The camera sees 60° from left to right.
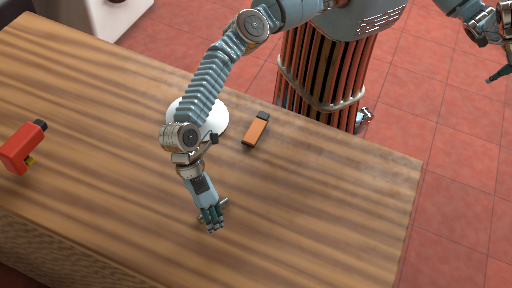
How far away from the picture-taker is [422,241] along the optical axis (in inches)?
80.13

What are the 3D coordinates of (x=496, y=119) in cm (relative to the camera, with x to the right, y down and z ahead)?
(138.1, -14.1, 253.8)

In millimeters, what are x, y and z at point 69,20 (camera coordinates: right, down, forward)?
(-1022, -677, 2422)

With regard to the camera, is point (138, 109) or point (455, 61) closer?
point (138, 109)

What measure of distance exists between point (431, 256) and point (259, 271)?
4.158 feet

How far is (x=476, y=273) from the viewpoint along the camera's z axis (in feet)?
6.441

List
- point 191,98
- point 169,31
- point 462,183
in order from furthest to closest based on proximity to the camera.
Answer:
point 169,31
point 462,183
point 191,98

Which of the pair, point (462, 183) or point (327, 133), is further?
point (462, 183)

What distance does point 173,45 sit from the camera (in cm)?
268.6

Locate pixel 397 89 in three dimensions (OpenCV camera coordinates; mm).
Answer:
(838, -323, 2618)

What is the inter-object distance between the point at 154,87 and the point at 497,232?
174.2cm

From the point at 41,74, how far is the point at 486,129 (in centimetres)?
226.2

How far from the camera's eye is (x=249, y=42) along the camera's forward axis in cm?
103.9

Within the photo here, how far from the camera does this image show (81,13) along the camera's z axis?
7.666 feet

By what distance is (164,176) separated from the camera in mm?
1152

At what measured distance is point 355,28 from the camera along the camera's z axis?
52.06 inches

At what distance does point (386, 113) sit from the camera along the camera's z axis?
8.186ft

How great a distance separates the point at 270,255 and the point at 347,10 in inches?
28.31

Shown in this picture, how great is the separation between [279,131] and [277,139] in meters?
0.030

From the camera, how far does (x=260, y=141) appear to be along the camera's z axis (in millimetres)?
1246

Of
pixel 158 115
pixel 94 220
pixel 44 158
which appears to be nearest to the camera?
pixel 94 220

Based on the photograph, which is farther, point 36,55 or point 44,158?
point 36,55

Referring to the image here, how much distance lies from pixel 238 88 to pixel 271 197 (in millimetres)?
1455
